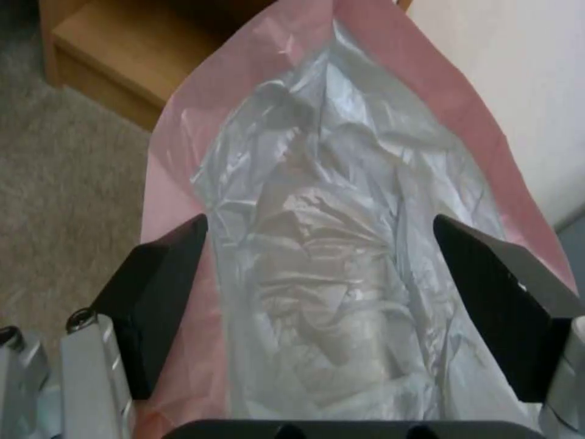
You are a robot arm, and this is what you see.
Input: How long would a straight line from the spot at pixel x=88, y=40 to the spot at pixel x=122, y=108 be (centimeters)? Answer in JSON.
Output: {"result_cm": 7.8}
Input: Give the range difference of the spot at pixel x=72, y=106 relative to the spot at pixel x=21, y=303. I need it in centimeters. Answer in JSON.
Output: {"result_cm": 12.0}
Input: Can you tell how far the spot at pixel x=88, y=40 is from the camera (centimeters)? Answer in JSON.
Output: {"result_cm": 41.8}
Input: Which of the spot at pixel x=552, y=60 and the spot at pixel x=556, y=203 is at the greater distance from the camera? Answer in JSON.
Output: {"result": "spot at pixel x=556, y=203"}
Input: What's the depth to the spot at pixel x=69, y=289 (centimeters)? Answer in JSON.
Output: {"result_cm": 34.0}
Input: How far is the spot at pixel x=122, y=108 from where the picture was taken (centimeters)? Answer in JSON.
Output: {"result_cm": 45.6}
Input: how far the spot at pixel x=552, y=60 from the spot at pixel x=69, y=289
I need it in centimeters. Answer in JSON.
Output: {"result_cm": 95.0}
